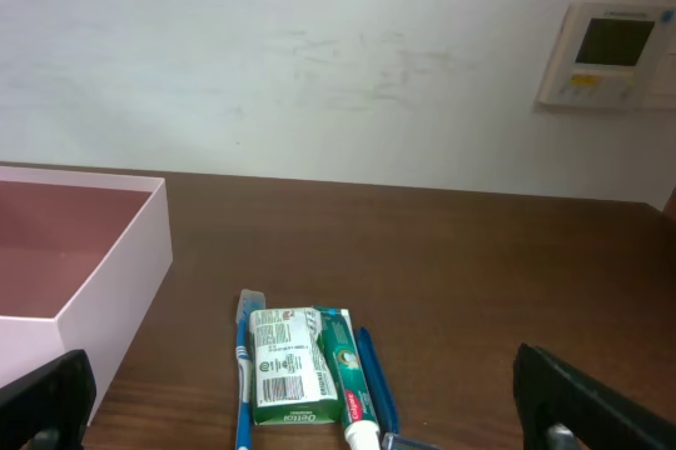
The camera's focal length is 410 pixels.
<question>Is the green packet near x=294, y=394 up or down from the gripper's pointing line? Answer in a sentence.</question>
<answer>For pointing at the green packet near x=294, y=394, the required vertical shift in the tool frame is down.</answer>
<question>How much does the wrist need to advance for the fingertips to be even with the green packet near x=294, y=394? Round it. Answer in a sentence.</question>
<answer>Depth-wise, along the approach, the green packet near x=294, y=394 lies in front of the fingers by 4 in.</answer>
